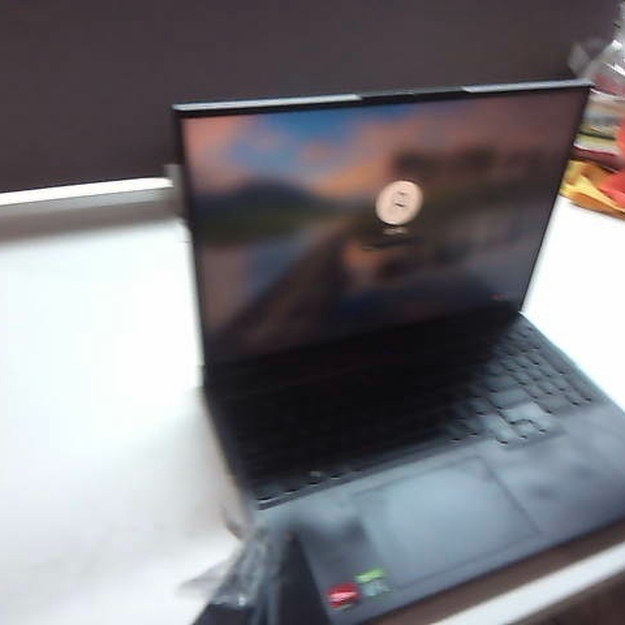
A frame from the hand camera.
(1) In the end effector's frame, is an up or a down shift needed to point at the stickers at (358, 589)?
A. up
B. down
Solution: B.
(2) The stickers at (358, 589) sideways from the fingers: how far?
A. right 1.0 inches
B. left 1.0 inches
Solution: A.
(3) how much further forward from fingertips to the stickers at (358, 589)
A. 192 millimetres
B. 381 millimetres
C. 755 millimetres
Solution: A.
